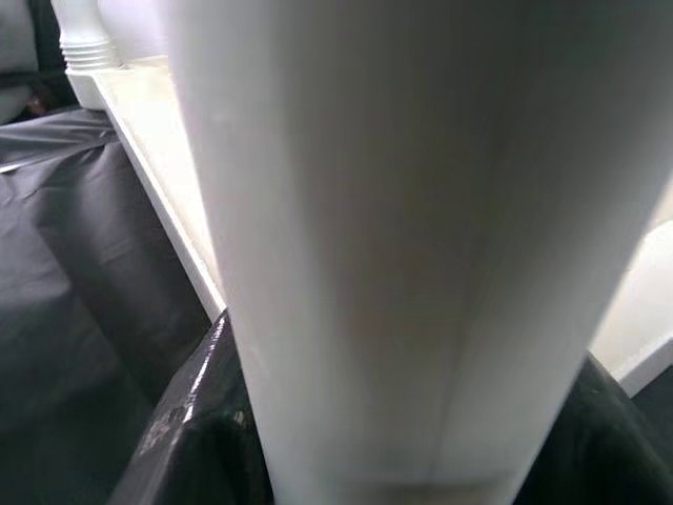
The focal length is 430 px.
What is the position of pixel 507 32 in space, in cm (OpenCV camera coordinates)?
(1.5, -1.9, 3.7)

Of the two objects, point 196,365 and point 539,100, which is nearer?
point 539,100

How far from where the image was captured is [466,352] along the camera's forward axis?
0.177 ft

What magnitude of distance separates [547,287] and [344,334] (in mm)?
25

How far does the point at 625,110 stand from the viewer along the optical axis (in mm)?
42

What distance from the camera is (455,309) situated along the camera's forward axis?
2.01 inches

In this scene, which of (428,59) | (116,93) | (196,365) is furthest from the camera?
(116,93)

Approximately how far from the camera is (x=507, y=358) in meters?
0.06

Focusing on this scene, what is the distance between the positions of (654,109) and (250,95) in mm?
42

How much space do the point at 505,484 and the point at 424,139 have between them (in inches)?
2.09

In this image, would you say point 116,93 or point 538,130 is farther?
point 116,93

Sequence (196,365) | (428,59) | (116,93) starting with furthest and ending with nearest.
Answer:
1. (116,93)
2. (196,365)
3. (428,59)

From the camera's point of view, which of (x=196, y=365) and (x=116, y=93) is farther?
(x=116, y=93)

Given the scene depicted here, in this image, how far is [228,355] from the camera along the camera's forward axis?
0.215 feet

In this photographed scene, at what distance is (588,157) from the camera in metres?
0.04

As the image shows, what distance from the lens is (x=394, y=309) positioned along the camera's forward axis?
0.169ft

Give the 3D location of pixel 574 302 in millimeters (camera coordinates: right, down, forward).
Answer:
(31, 7, 54)

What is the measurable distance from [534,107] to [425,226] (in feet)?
0.05

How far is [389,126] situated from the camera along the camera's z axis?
42mm

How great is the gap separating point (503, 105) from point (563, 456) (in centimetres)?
5.2

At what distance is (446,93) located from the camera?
0.04 metres

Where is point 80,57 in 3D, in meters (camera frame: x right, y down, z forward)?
(-0.262, -0.196, 0.434)
